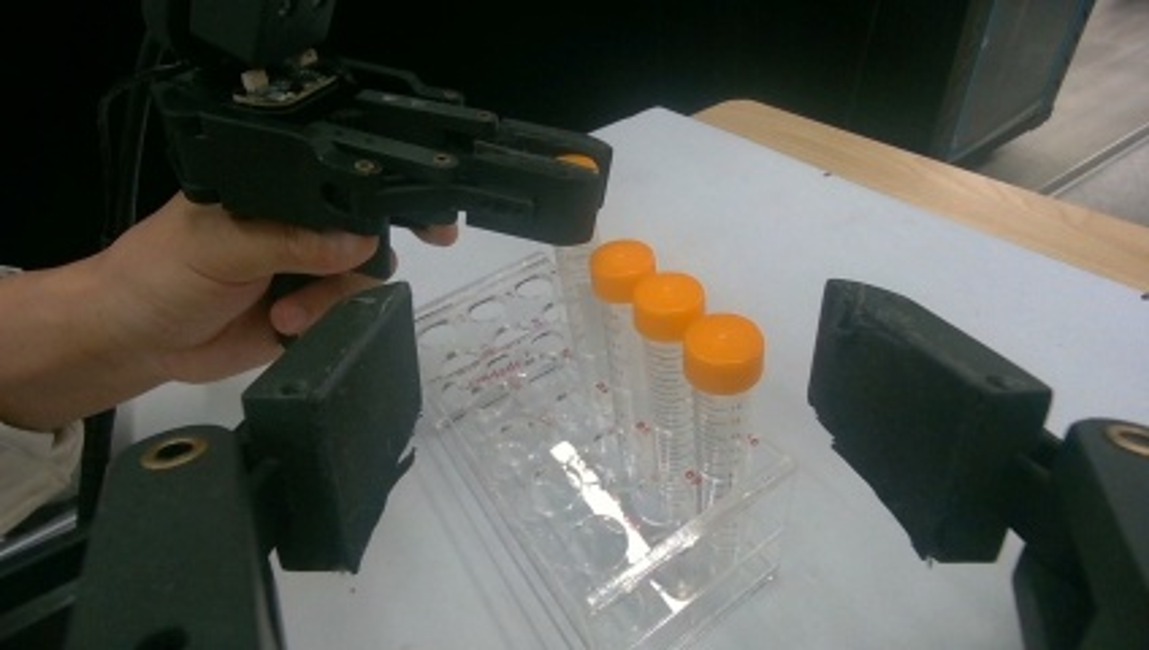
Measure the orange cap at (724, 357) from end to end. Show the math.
Real size ≈ 2.1 cm
Opposite edges: (724, 315), (724, 394)
Size in pixels = 394 − 315 = 79 px
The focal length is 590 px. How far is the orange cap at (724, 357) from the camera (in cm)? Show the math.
Distance from the camera = focal length × real size / size in pixels = 590 × 2.1 / 79 = 15.7 cm
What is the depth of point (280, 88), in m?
0.182
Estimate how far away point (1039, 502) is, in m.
0.062
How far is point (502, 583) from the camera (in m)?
0.237
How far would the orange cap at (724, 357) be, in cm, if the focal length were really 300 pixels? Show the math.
Distance from the camera = focal length × real size / size in pixels = 300 × 2.1 / 79 = 8.0 cm
